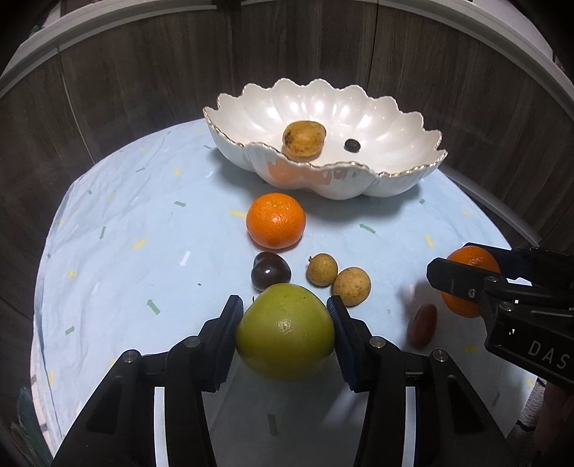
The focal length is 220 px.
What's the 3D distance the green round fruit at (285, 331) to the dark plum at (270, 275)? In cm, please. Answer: About 6.0cm.
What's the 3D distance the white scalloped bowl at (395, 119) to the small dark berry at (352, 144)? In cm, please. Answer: About 10.0cm.
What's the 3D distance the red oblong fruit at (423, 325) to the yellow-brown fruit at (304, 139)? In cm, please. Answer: About 20.4cm.
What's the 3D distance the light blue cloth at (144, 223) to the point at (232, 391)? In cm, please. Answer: About 17.6cm.
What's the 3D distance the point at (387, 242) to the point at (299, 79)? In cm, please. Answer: About 46.2cm.
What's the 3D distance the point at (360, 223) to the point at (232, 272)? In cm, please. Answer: About 12.1cm.
